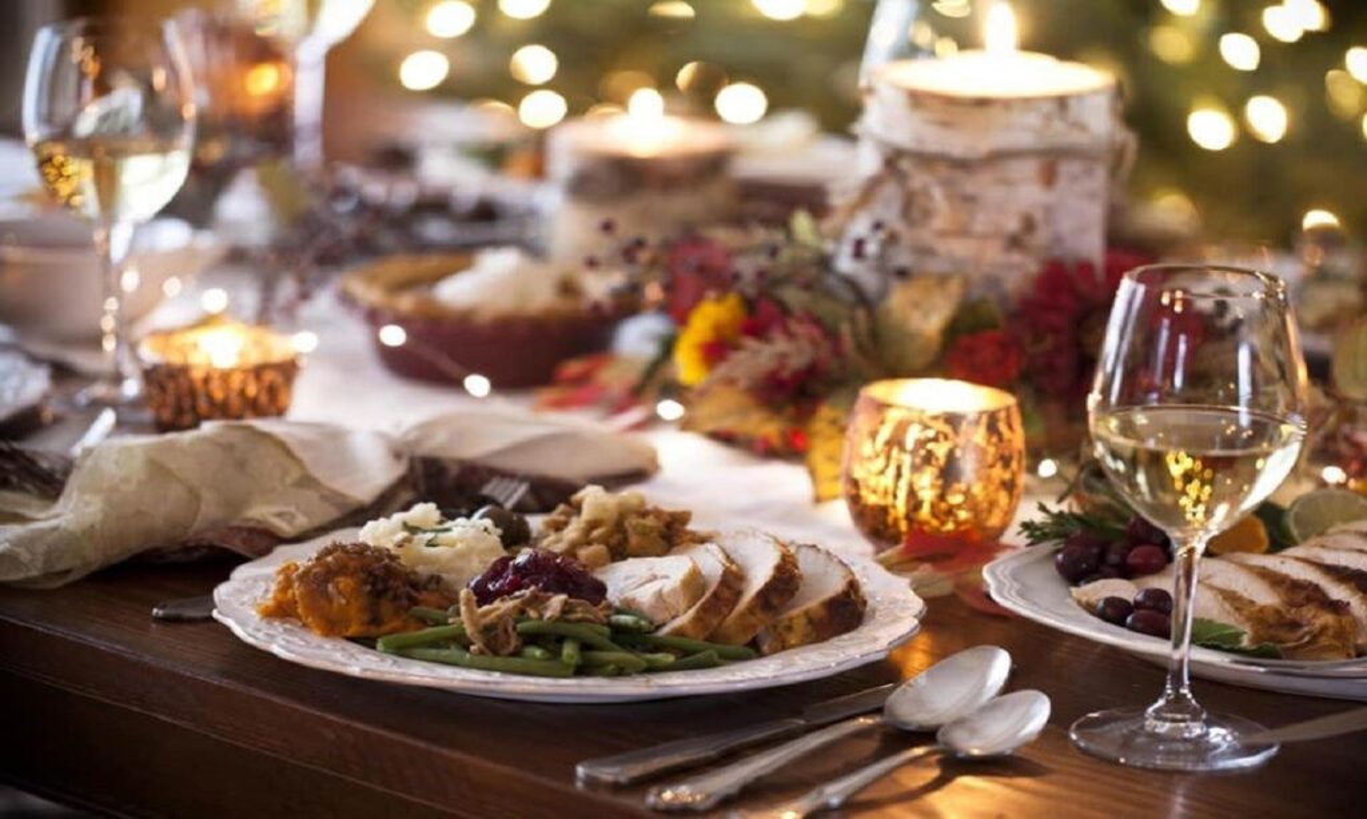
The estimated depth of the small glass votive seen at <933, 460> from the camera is 1.46 meters.
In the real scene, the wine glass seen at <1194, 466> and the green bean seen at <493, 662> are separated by 0.28 meters, point to point.
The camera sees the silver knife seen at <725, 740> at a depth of 1.18 meters.
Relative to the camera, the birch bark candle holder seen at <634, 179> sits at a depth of 2.06 meters.
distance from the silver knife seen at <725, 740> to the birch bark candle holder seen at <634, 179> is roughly 0.93 meters
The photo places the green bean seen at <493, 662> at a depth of 1.21 meters.
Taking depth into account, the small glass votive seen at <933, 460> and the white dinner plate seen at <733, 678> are 0.29 meters apart.
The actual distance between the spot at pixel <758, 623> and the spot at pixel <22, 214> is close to 0.88 meters.
